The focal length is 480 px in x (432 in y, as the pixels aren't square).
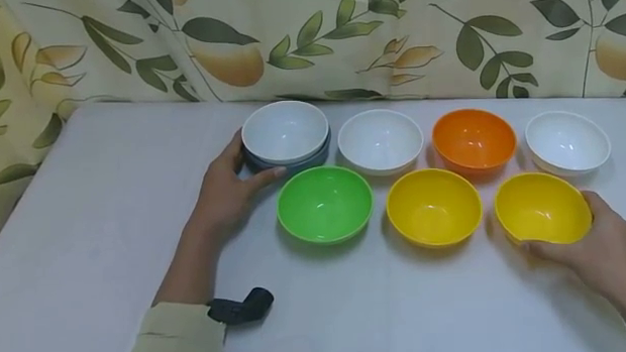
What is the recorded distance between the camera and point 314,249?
2.009 feet

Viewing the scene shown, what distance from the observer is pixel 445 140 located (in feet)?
2.146

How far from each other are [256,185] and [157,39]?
26.3cm

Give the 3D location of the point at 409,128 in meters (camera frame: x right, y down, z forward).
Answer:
(0.134, -0.073, 0.665)

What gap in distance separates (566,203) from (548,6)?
28.2 cm

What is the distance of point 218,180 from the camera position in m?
0.607

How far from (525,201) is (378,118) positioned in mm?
232

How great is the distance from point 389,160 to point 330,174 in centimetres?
8.8

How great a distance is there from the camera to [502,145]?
0.651m

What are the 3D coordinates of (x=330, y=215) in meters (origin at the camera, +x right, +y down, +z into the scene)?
(0.023, 0.052, 0.603)

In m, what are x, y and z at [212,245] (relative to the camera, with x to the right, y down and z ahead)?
(-0.108, 0.084, 0.587)

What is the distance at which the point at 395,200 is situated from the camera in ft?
1.900

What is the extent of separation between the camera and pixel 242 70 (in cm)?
68.0

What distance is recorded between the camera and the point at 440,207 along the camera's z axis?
581mm

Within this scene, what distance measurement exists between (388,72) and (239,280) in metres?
0.354

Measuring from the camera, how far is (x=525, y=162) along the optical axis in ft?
2.088

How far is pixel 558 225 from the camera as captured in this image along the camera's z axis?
1.837 ft

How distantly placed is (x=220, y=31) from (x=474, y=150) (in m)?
0.385
